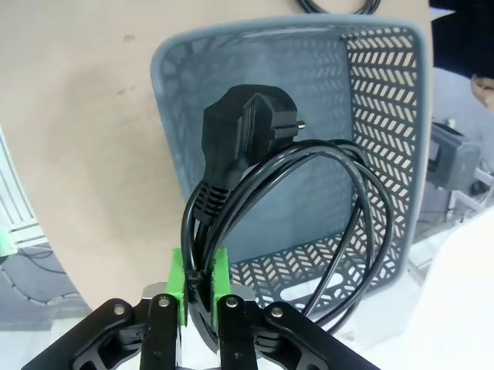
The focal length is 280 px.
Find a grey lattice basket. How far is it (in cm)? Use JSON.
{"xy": [352, 71], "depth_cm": 29.7}
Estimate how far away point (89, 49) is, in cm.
23.4
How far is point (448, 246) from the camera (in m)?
0.539
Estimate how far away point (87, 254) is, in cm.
33.5
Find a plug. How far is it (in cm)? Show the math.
Pixel: (251, 122)
Endpoints: (203, 117), (251, 165)
Size in pixels = sqrt((251 - 203)^2 + (165 - 117)^2) = 68 px
Real size: about 2.9 cm
Depth = focal length * real size / size in pixels = 280 * 2.9 / 68 = 11.9 cm
